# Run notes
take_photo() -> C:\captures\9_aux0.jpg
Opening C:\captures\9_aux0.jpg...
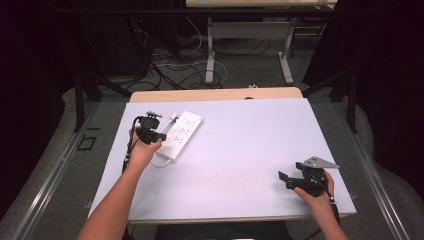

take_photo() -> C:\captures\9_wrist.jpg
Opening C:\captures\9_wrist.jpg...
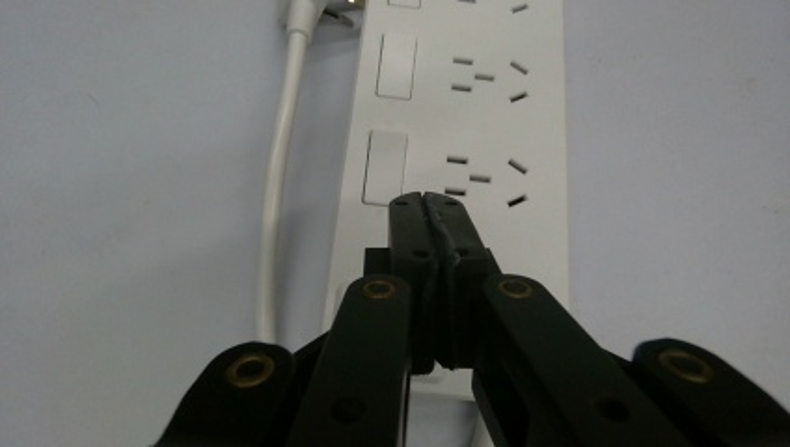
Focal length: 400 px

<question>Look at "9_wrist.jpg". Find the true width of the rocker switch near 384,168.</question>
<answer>1.4 centimeters</answer>
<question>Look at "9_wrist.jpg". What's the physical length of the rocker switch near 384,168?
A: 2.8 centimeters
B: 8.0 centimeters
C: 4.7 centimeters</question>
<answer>A</answer>
